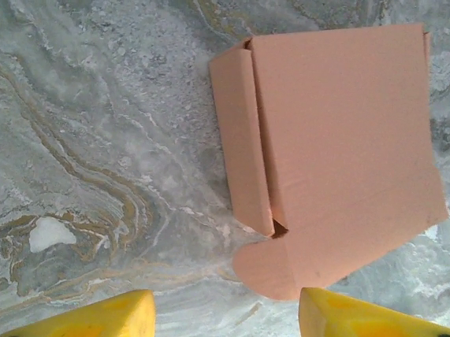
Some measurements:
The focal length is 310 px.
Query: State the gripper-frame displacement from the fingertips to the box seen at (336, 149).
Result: 6.4cm to the right, 1.5cm up and 10.5cm forward
